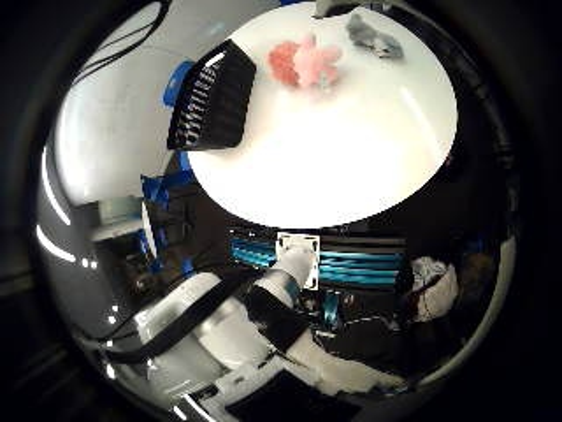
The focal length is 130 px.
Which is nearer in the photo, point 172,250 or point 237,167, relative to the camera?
point 237,167

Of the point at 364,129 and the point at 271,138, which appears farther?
the point at 271,138

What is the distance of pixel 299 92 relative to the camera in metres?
0.26

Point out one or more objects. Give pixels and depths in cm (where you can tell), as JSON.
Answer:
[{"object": "grey plush toy", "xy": [369, 32]}, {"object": "black slatted container", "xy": [216, 101], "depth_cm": 23.8}, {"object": "blue chair", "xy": [176, 83]}, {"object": "pink plush toy", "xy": [311, 62]}, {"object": "round white table", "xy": [352, 150], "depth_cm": 22.9}]

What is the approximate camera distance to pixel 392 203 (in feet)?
0.67

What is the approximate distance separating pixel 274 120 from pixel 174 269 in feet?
16.64

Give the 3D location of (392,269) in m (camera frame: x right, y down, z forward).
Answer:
(0.302, 0.167, 0.260)

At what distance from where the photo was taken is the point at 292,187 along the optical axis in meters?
0.30

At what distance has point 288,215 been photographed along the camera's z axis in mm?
317

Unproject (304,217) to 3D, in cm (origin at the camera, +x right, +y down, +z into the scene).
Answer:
(5.8, 2.2, 29.8)

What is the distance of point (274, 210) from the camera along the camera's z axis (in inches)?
13.17

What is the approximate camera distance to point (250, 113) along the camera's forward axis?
33.1 centimetres

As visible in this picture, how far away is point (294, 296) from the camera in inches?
8.81

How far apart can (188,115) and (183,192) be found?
2179 millimetres

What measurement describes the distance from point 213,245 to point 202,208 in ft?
2.01

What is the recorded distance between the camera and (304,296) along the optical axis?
59.0 centimetres

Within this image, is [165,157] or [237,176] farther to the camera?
[165,157]

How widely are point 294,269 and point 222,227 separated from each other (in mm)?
1709
